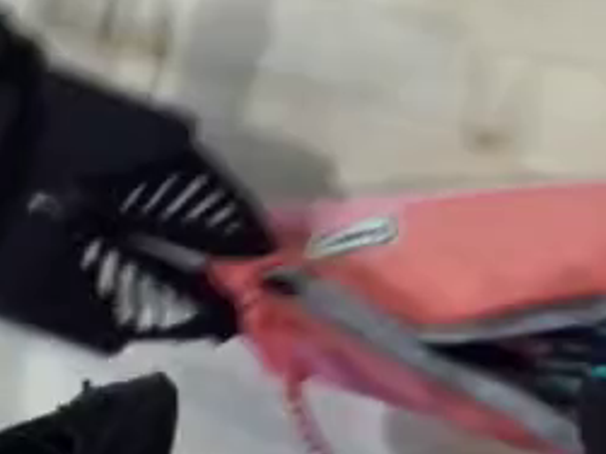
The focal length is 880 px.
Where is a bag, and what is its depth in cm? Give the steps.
Location: (452, 303)
Edges: (524, 190), (538, 450)
Size in the image = √((538 − 524)² + (450 − 190)²) = 260 px
Physical size ≈ 9.6 cm
Depth = focal length × physical size / size in the image = 880 × 9.6 / 260 = 32.5 cm
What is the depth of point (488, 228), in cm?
32.6
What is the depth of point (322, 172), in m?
0.417
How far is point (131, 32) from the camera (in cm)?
43.9
